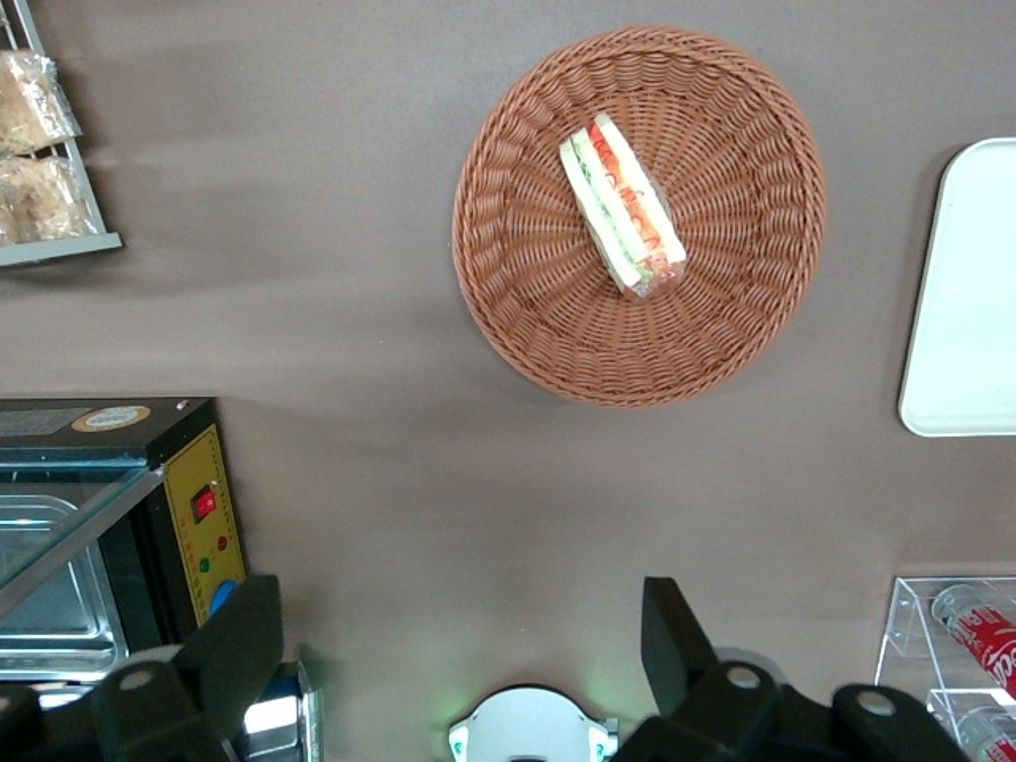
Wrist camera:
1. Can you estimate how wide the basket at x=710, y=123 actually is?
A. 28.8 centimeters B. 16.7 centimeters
A.
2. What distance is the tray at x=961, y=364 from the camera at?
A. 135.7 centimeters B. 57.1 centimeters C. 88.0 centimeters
B.
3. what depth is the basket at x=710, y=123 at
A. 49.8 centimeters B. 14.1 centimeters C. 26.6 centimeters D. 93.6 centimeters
A.
